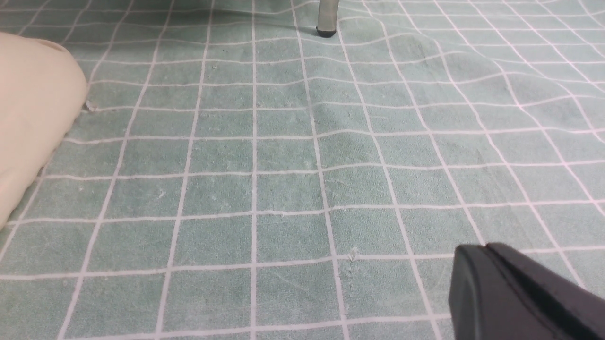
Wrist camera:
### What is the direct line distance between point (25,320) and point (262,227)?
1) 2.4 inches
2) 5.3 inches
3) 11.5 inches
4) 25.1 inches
2)

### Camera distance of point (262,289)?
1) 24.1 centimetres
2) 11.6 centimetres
1)

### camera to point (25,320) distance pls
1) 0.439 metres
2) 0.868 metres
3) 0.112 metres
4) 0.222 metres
4)

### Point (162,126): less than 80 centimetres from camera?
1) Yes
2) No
1)

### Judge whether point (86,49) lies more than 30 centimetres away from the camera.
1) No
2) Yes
2)

